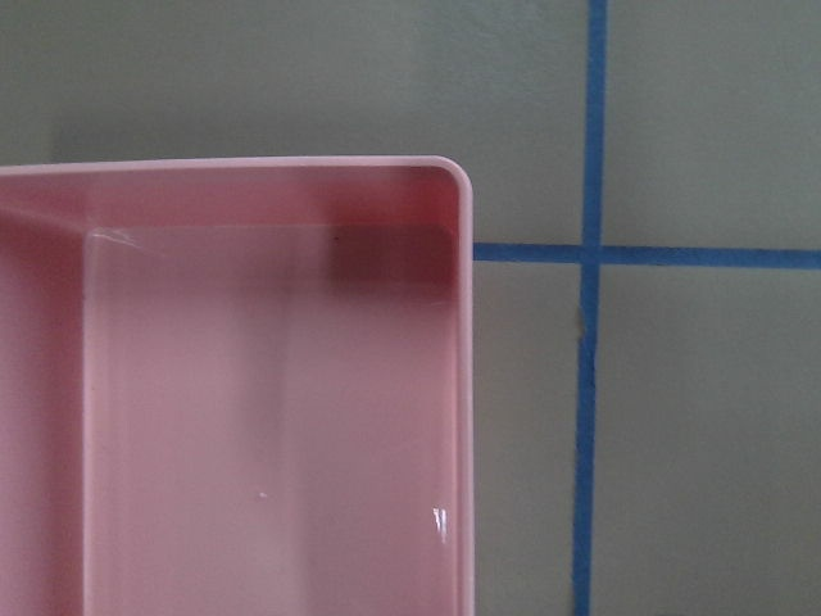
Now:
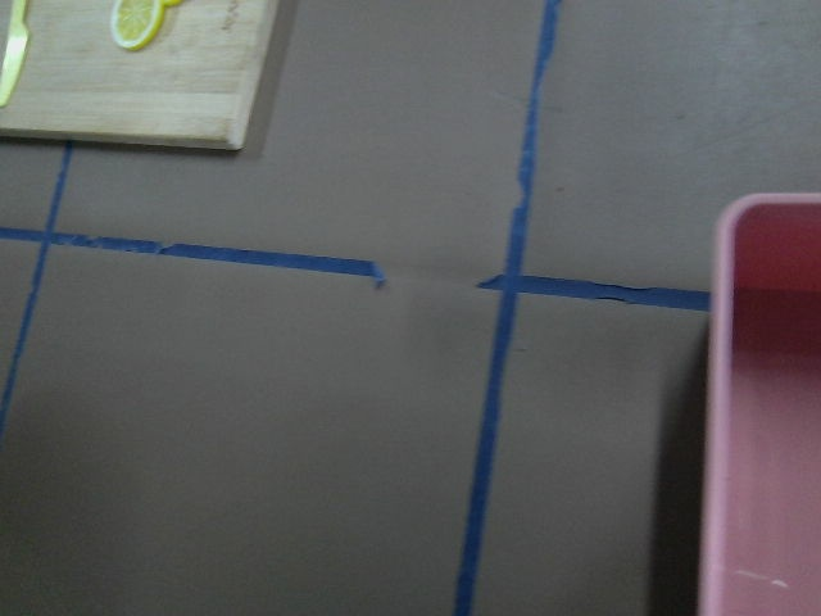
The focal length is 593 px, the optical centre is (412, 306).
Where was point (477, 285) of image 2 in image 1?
out of view
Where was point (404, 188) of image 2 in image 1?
out of view
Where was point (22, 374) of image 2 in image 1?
out of view
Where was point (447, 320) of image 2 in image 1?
out of view
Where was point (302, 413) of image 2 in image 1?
out of view
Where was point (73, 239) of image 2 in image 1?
out of view
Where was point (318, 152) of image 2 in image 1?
out of view
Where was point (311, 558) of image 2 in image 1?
out of view
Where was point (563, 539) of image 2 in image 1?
out of view
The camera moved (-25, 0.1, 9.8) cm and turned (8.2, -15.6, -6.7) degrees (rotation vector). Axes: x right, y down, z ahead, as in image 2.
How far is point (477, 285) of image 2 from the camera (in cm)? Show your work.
In image 1: out of view, so can't triangulate
Depth by eye ≈ 35.3 cm
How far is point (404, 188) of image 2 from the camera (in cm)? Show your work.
In image 1: out of view, so can't triangulate
Depth by eye ≈ 38.2 cm
